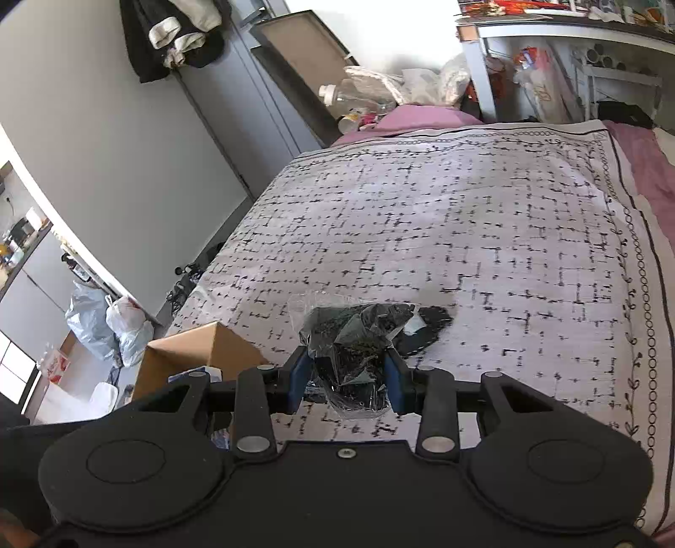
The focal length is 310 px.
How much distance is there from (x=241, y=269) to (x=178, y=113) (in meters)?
1.35

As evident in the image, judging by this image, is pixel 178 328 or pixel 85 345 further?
pixel 85 345

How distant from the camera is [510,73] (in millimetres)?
716

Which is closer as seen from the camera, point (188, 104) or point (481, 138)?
point (481, 138)

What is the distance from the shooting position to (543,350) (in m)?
0.25

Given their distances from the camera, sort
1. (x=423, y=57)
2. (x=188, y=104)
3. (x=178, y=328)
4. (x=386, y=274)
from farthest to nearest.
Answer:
1. (x=188, y=104)
2. (x=423, y=57)
3. (x=178, y=328)
4. (x=386, y=274)

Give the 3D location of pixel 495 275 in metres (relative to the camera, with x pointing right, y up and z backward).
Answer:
(0.168, 0.002, -0.327)

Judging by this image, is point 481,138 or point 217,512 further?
point 481,138

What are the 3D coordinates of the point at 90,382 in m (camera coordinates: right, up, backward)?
(-1.519, -0.626, -1.329)

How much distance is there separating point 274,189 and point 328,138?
282 millimetres

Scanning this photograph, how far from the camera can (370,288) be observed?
0.40 meters

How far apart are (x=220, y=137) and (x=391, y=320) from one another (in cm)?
178.4

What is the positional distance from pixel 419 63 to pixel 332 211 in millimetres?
789

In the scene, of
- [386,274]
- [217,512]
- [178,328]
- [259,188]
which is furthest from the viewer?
[259,188]

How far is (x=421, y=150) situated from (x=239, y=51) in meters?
1.10

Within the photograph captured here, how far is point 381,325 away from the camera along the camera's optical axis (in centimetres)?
14.0

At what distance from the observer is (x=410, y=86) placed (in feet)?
2.50

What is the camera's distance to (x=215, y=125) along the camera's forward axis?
148.6cm

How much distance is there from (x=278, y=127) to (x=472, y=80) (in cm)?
99.4

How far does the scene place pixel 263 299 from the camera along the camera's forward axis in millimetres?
474

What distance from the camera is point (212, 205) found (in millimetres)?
1617

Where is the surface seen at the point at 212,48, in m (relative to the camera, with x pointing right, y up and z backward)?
(-0.588, 1.010, -1.017)

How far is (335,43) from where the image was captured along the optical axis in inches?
37.05
